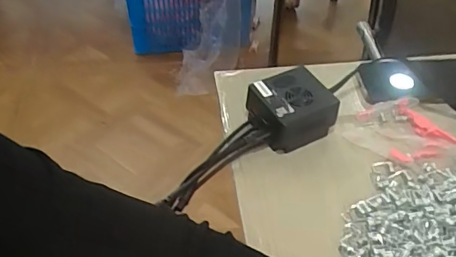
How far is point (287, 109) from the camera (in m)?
0.502
